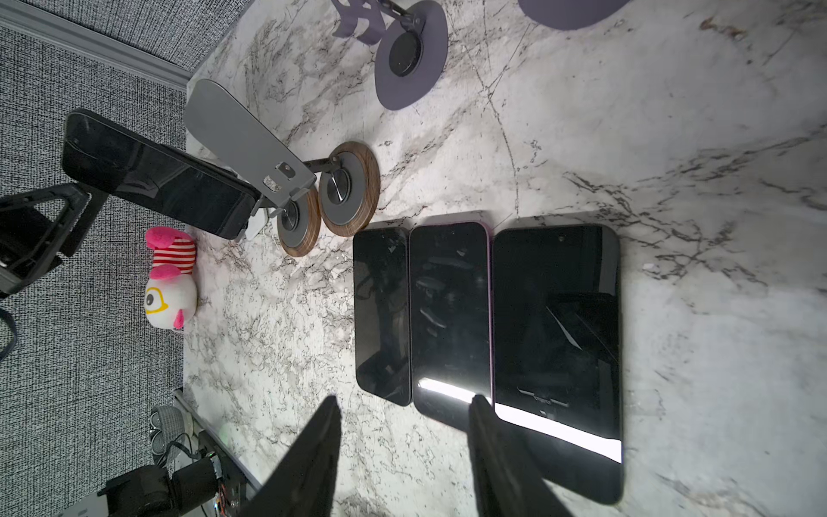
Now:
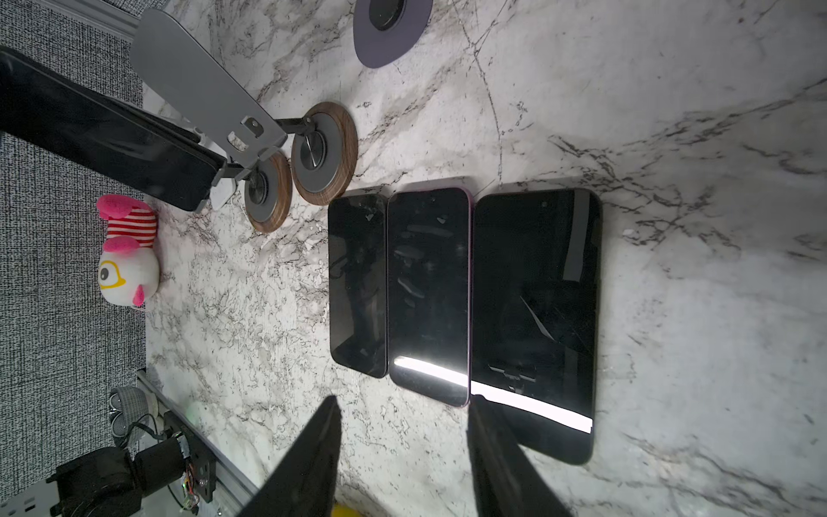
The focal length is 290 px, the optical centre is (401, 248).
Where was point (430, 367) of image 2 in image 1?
[454, 393]
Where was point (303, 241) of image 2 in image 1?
[329, 269]
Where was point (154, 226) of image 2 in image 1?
[193, 254]
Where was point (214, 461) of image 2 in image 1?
[244, 482]
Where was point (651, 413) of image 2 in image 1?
[684, 453]
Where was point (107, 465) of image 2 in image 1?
[149, 483]
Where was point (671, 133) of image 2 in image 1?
[686, 170]
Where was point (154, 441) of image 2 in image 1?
[189, 460]
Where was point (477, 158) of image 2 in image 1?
[494, 193]
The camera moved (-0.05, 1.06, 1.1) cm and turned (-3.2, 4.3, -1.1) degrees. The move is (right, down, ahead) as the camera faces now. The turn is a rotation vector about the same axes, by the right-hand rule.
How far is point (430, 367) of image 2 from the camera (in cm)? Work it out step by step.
Match in image 1: (454, 393)
Lens distortion: small, but non-square pixels can throw off triangulation
Depth: about 21.4 cm
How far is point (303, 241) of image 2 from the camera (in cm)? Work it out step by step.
Match in image 1: (329, 269)
Lens distortion: small
Without the rotation = (329, 269) rotated by (3.2, -4.3, 1.1) degrees = (305, 251)
Shift in y = 251 - 241 = 10 px
Pixels from centre = 251 - 248 = 3 px
Depth = (focal length * move down - pixels from centre * move ahead) / shift = (290 * 1.06 - 3 * 1.1) / 10 = (307.4 - 3.3) / 10 = 304.1 / 10 = 30.4 cm
